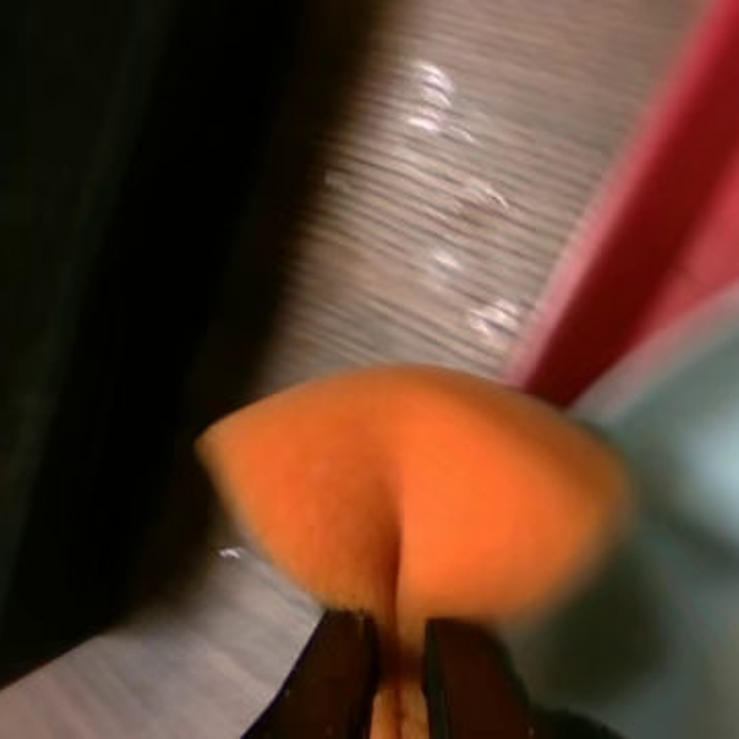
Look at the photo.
Before the grasp: does the orange sponge fit within a 90mm grip aperture? Yes or no?
Answer:
Yes.
